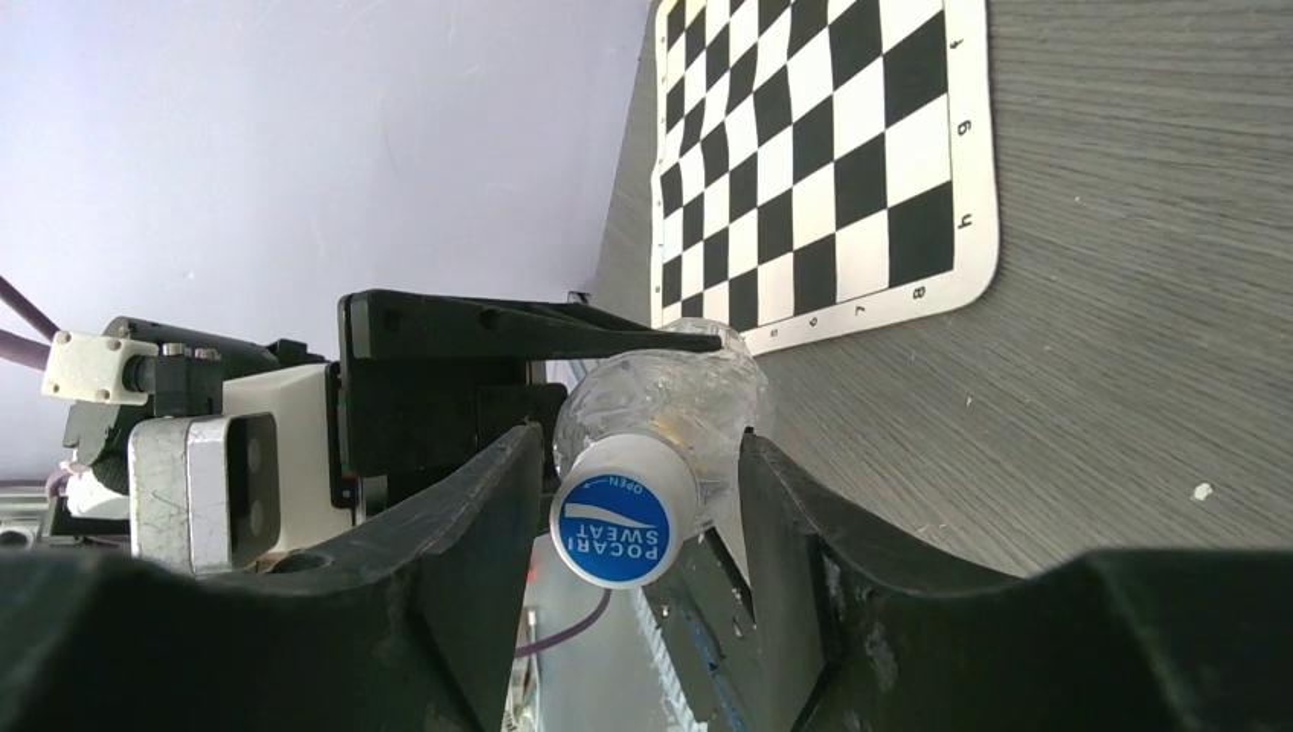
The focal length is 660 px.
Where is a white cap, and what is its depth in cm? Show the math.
Pixel: (621, 519)
Endpoints: (582, 575), (666, 444)
Apparent size = sqrt((666 - 582)^2 + (575 - 444)^2) = 156 px
Real size: about 3.4 cm
Depth = focal length * real size / apparent size = 660 * 3.4 / 156 = 14.4 cm
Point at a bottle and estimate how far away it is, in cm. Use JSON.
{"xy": [662, 407], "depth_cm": 17.7}
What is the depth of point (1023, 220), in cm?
23.1
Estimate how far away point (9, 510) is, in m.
0.70
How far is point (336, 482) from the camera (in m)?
0.22
